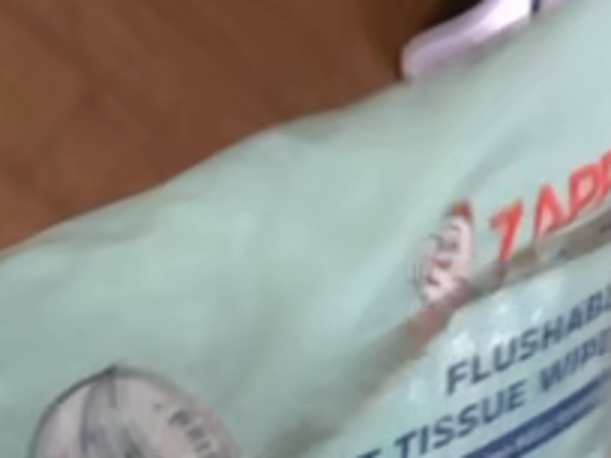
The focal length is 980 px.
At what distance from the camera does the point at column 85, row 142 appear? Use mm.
381 mm
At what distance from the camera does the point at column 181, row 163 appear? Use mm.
411 mm
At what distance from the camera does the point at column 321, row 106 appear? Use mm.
465 mm
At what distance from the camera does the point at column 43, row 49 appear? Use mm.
372 mm
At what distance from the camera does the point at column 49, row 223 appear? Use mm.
368 mm
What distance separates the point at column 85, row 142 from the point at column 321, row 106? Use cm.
12.7 cm
